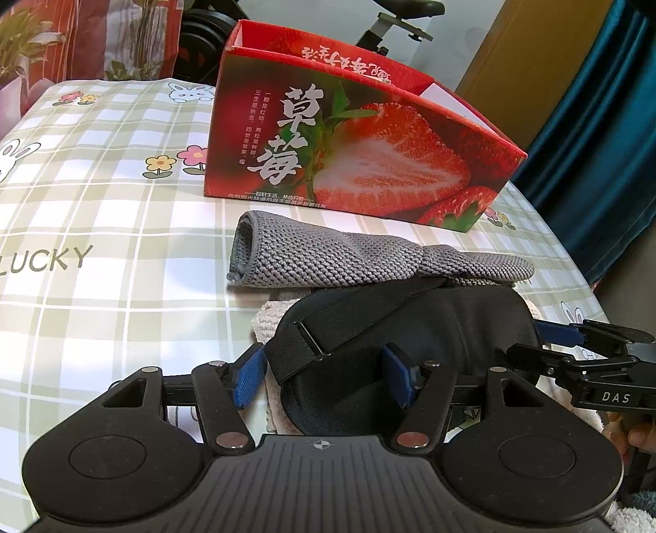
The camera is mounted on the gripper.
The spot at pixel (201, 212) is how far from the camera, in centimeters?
22.9 cm.
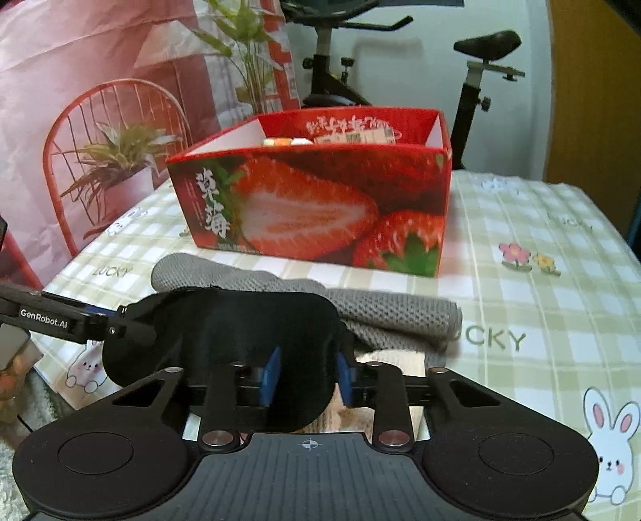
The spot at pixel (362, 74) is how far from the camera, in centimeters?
113.1 cm.
